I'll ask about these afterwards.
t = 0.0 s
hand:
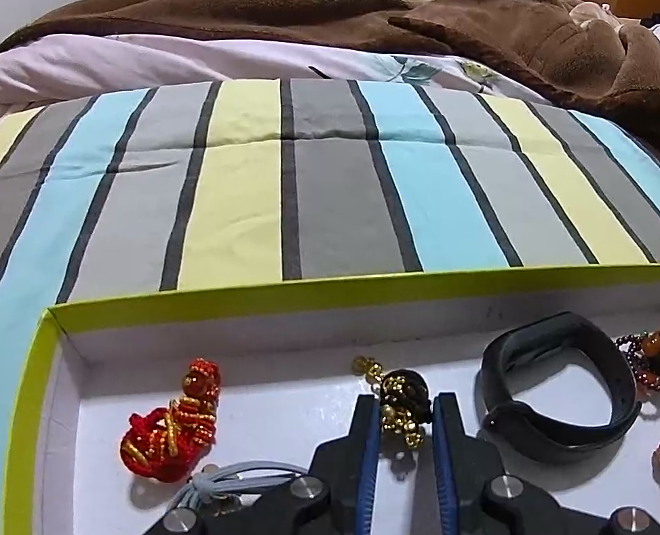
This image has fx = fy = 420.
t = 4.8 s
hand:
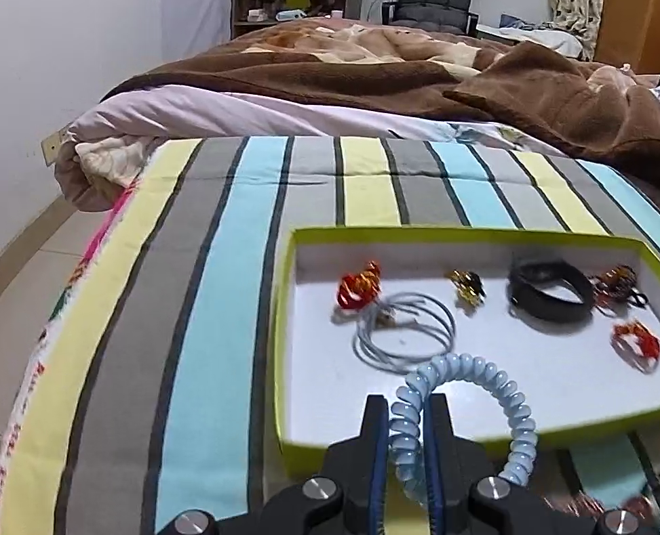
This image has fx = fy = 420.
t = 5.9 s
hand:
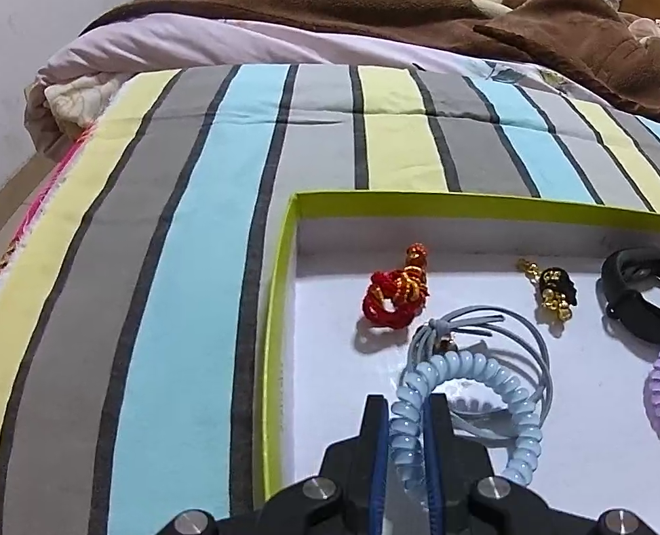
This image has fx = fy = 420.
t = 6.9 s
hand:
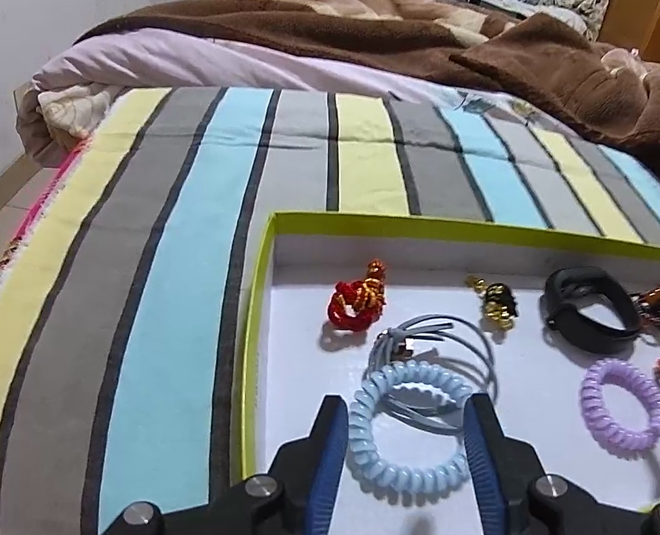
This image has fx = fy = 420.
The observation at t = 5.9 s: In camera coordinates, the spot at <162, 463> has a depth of 4.8 inches.
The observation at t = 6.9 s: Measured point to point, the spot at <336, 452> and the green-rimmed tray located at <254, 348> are 2.5 inches apart.
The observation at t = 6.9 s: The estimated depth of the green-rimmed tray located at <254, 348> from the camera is 5.9 inches.
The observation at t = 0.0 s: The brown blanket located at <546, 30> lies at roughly 19.2 inches from the camera.
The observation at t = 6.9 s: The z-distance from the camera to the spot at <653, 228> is 11.5 inches.
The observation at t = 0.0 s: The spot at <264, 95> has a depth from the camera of 10.5 inches.
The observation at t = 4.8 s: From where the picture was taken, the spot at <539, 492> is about 6.3 inches away.
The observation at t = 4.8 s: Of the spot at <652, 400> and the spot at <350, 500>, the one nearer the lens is the spot at <350, 500>.
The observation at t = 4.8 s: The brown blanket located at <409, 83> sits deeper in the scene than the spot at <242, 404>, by 22.2 inches.
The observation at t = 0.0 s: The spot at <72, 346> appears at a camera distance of 4.8 inches.
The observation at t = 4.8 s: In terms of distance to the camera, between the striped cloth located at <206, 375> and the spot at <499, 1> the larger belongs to the spot at <499, 1>.
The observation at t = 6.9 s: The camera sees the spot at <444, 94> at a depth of 20.1 inches.
